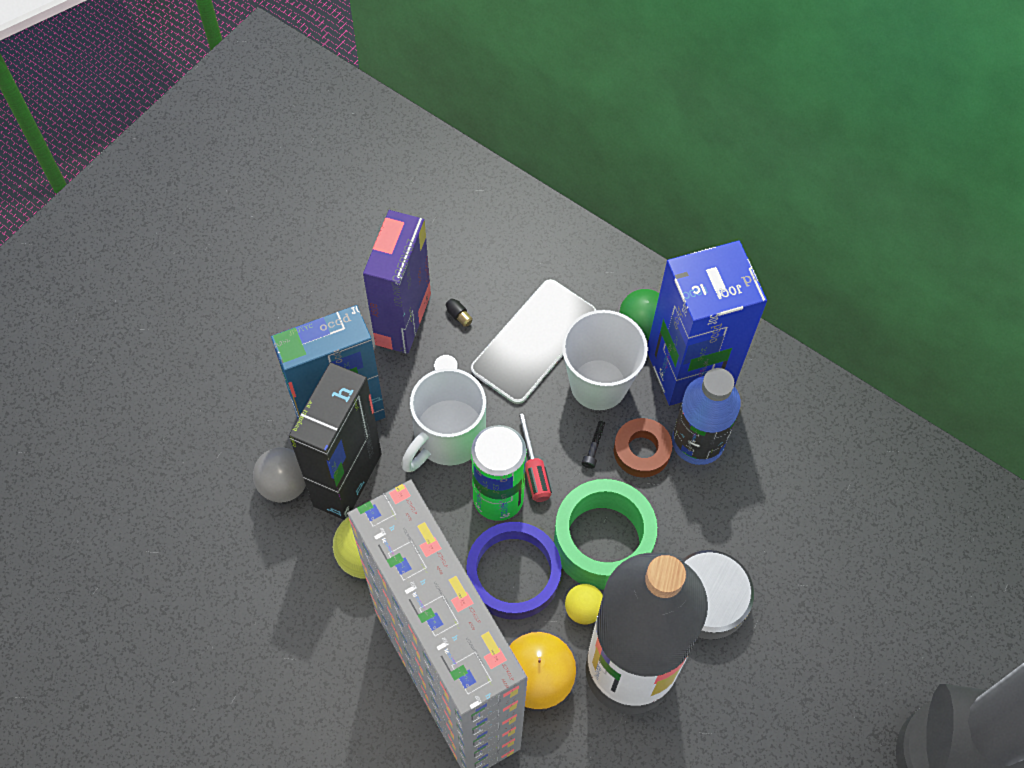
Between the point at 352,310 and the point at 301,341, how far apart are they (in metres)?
0.058

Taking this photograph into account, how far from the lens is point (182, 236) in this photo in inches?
60.08

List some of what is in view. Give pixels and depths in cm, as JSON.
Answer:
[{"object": "mug", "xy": [445, 413], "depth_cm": 142.7}, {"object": "box", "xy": [398, 281], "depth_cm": 132.3}]

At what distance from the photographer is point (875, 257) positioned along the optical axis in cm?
156.9

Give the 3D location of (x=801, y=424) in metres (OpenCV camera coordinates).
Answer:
(0.314, 0.044, 1.431)

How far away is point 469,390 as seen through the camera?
4.580ft

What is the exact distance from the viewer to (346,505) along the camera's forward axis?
1.351 metres

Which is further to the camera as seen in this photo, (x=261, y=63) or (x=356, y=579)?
(x=261, y=63)

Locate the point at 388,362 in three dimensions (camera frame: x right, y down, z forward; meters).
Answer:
(-0.137, -0.024, 1.458)

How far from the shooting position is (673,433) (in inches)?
55.49

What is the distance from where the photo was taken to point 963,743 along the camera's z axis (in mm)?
1139

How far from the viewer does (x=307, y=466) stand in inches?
50.04

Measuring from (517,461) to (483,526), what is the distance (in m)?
0.139

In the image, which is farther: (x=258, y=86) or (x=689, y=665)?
(x=258, y=86)

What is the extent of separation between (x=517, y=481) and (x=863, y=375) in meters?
0.683

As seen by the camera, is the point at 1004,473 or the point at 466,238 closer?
the point at 1004,473

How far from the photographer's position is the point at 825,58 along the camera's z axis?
4.494 ft

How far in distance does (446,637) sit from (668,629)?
0.183m
